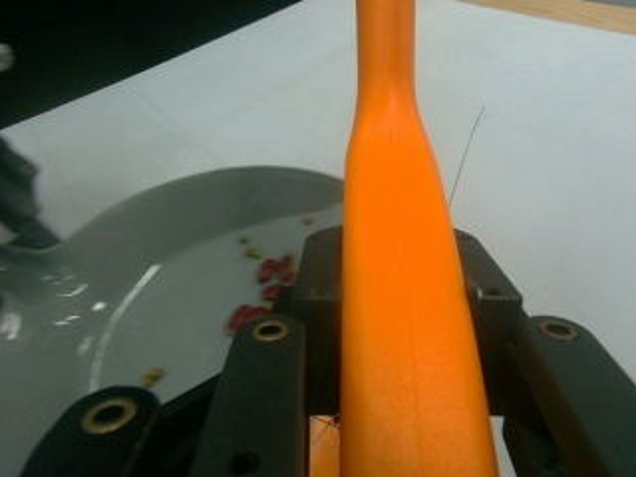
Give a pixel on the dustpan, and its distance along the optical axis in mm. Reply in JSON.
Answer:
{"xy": [128, 299], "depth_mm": 230}

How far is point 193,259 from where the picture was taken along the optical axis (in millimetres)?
239

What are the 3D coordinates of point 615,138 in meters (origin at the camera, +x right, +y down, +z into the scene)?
(0.171, -0.058, 0.235)

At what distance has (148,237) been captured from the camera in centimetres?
23.6

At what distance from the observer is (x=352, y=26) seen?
1.359ft

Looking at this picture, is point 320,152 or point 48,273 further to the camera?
point 320,152

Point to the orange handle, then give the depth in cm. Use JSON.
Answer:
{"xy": [400, 247], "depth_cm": 8.3}

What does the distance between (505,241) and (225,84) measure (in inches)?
10.98

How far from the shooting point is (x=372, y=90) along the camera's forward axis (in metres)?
0.11

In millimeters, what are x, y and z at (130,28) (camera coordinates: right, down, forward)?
(-178, -200, 422)

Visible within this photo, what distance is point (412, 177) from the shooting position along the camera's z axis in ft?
0.30

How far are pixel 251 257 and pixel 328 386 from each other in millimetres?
157

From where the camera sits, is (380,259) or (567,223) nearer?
(380,259)

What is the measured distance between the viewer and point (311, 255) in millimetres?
95

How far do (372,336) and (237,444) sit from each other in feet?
0.10

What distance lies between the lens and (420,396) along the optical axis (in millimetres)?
65

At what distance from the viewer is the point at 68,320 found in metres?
0.21

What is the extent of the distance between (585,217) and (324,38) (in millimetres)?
297

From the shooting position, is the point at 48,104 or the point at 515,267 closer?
the point at 515,267
